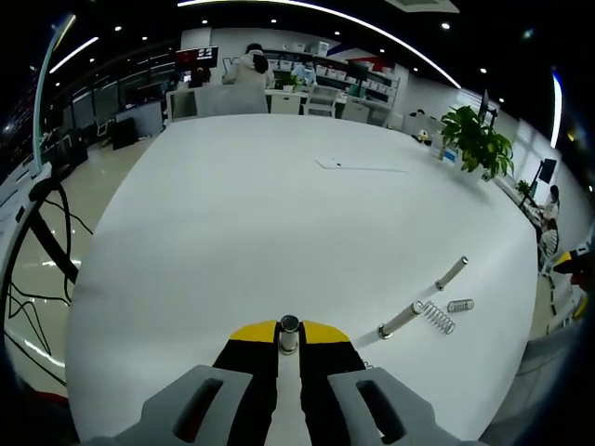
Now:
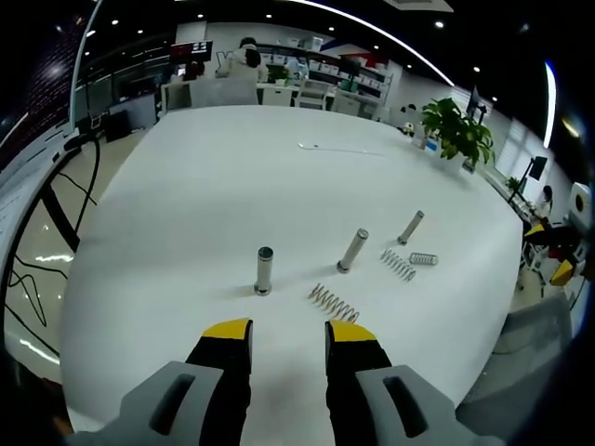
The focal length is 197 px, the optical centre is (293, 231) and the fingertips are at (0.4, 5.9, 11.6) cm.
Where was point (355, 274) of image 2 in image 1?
[395, 336]
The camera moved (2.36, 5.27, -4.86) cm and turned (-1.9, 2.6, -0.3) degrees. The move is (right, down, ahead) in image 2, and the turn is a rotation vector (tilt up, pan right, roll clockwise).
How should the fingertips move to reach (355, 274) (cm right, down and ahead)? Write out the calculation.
Match in image 1: (395, 336)
Lens distortion: too large to triangulate
Estimated depth ≈ 21.3 cm
Right of the camera ≈ 7.1 cm
Down from the camera ≈ 4.9 cm
From the fingertips = (right, down, depth) − fingertips = (7.1, 4.9, 21.3) − (0.4, 5.9, 11.6) = (6.7, -1.0, 9.7) cm
Would the fingertips close on that exact spot? no
